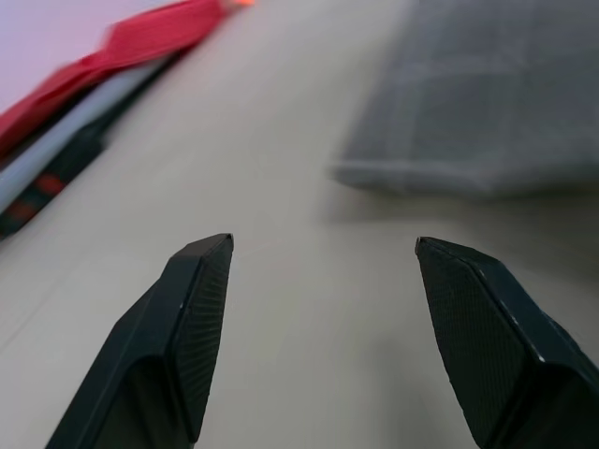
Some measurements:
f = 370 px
Estimate the distance between the camera and the spot at [168, 303]. Answer in centimetres. Digits only. 6.4
How far off is the spot at [194, 254] from whoever took this picture? Answer in centimetres. Digits only. 7.8
Camera distance of the spot at [472, 281]? Answer in centimetres. Digits only. 7.2
Looking at this photo, what's the depth of the spot at [219, 254]? Answer in centimetres. Digits only. 8.5
